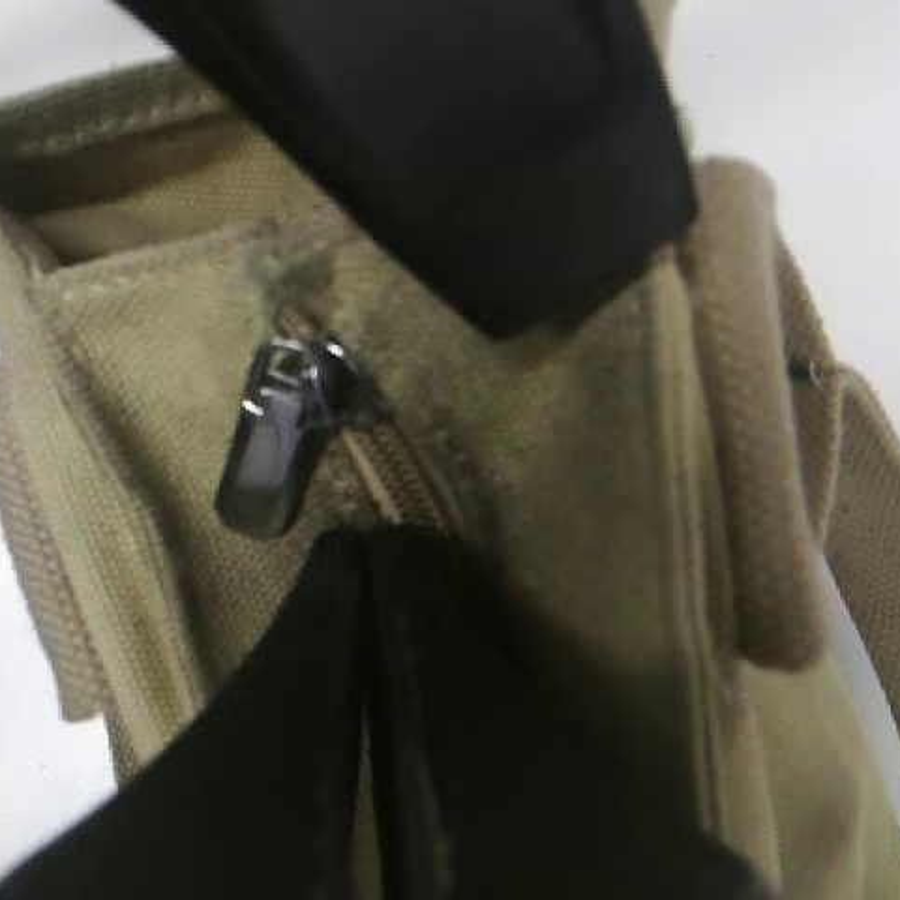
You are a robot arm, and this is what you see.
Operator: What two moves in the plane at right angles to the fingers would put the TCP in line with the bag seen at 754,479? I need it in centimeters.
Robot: 4.0 right; 2.7 up
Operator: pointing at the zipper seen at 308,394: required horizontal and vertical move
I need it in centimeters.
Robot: 0.7 left; 3.0 up
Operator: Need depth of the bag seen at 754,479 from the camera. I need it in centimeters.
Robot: 9.7
